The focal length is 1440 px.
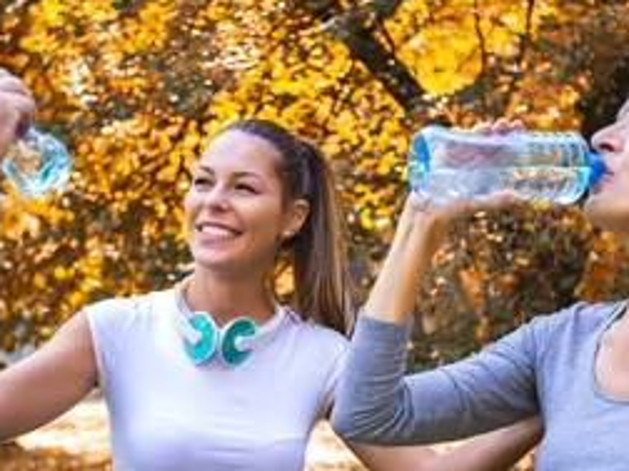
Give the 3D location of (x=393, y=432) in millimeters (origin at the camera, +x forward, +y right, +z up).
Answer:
(2922, 159, -400)

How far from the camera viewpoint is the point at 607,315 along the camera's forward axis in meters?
2.99

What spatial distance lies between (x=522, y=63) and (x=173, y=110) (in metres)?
1.82

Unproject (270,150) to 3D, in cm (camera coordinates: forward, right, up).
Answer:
(376, -11, 22)

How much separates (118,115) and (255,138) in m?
4.16

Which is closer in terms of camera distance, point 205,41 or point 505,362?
point 505,362

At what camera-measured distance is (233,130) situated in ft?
12.5

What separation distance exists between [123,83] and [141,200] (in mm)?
722

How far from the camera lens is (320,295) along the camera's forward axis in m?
3.80

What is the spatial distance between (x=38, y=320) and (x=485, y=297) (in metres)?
2.80

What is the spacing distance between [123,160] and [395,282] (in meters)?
6.26

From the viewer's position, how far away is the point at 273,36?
8334 millimetres

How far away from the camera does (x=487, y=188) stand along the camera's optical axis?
11.3 ft

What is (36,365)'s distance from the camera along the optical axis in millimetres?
3465

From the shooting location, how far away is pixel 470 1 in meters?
9.18

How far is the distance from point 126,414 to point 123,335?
214 millimetres

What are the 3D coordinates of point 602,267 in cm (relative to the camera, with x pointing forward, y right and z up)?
(773, 152, -17)

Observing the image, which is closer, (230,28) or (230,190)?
(230,190)

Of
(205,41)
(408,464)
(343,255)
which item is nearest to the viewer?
(408,464)

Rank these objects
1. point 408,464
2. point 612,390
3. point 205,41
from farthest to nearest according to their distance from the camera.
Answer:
point 205,41 → point 408,464 → point 612,390

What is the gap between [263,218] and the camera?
144 inches

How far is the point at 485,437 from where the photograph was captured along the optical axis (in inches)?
121

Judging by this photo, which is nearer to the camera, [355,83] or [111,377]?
[111,377]
